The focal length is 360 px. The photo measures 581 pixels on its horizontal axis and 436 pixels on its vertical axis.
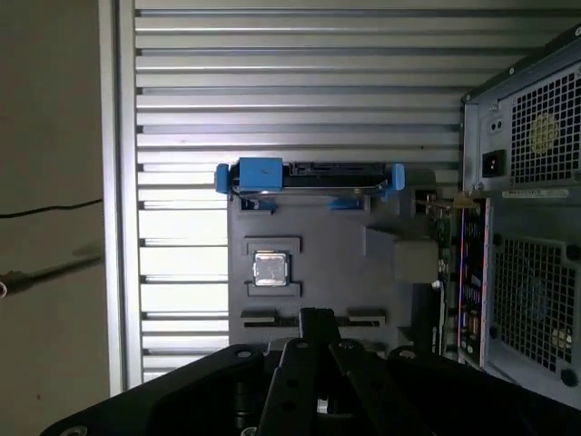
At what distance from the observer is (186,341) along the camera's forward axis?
15.08 inches

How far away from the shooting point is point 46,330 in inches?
46.82

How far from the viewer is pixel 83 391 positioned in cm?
120.3

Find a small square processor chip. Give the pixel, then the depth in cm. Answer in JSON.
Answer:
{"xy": [270, 267], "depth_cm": 36.0}

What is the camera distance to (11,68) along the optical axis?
3.817 feet

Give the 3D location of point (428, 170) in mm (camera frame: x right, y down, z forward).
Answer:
(145, -55, 377)

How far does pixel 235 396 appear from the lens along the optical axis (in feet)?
0.350

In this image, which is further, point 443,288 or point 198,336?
point 198,336

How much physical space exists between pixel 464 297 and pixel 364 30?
293mm

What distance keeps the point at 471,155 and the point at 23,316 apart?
1412 millimetres

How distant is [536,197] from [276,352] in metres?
0.240

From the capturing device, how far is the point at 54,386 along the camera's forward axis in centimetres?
120.4

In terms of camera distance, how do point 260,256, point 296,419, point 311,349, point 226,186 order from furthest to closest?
point 260,256, point 226,186, point 311,349, point 296,419

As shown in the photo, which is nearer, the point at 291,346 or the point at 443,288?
the point at 291,346

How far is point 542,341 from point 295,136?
275mm

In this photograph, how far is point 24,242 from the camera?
46.38 inches

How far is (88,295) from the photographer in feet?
3.874

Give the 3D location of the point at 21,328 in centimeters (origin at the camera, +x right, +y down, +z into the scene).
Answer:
(-90.5, 35.6, 119.0)
